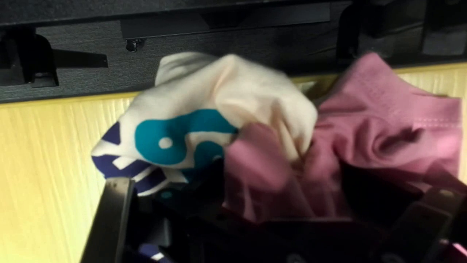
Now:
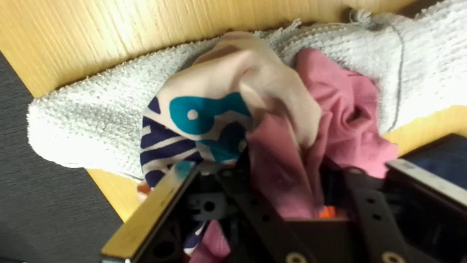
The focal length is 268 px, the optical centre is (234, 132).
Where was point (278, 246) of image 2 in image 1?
on the gripper
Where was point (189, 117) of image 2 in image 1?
moved
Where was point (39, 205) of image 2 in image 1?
out of view
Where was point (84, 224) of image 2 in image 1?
out of view
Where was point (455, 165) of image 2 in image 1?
out of view
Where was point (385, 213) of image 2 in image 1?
on the gripper
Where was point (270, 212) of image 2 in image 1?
on the gripper
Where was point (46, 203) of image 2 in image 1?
out of view
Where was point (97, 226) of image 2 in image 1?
out of view
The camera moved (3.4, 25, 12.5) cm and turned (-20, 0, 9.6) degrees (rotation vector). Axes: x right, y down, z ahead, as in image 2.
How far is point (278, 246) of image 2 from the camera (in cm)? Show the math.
Same point in image 1: it moves with the camera, so can't triangulate
Depth by eye ≈ 7.5 cm
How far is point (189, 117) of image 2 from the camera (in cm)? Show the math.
Same point in image 1: it moved, so can't triangulate
Depth by eye ≈ 15.5 cm
